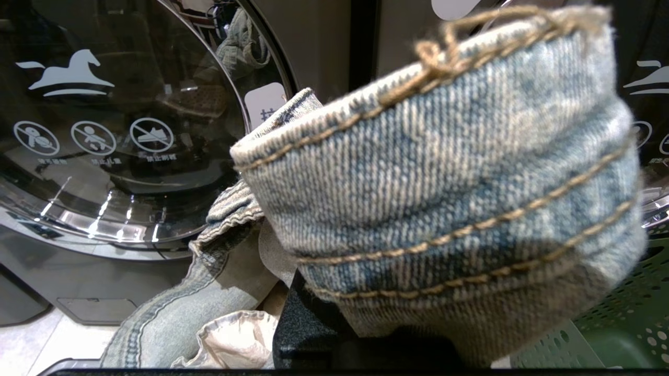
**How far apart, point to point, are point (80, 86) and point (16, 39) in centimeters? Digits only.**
6.7

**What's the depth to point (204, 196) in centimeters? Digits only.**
52.8

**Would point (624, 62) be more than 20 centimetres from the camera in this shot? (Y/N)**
Y.

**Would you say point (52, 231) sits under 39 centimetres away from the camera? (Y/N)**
N.

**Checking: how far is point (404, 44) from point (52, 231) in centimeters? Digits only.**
59.7

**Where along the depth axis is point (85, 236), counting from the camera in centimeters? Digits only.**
54.9

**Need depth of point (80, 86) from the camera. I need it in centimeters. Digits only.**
40.3

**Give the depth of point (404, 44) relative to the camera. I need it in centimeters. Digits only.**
37.3

